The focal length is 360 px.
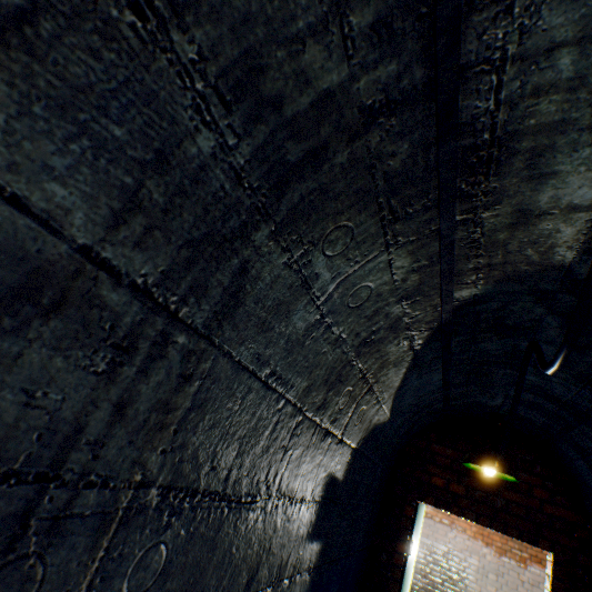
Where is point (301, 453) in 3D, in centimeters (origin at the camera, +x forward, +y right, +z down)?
(149, 2, 67)

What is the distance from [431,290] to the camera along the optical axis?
155 cm

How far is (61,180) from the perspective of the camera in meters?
0.51

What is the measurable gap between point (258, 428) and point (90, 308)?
717 millimetres

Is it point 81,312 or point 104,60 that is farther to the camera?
point 81,312

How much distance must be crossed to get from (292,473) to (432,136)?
4.31 feet

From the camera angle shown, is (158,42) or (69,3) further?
(158,42)

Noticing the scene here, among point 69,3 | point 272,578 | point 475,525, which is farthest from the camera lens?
point 475,525

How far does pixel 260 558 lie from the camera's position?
1.30 metres

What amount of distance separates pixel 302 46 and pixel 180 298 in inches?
21.3

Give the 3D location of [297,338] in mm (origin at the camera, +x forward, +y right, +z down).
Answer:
(1197, 4, 145)

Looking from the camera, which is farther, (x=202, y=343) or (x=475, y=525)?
(x=475, y=525)

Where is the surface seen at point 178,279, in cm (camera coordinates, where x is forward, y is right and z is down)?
(73, -24, -3)

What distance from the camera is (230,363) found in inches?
37.4

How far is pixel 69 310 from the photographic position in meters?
0.56

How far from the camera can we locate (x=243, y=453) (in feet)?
3.58

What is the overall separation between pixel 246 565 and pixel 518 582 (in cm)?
776

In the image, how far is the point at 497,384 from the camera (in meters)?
2.64

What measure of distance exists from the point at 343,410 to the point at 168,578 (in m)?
1.11

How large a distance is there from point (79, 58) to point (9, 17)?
8cm

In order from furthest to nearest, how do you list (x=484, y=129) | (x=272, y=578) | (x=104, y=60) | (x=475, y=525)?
(x=475, y=525)
(x=272, y=578)
(x=484, y=129)
(x=104, y=60)

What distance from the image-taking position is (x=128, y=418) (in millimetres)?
697

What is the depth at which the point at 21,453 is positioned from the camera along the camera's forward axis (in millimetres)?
536
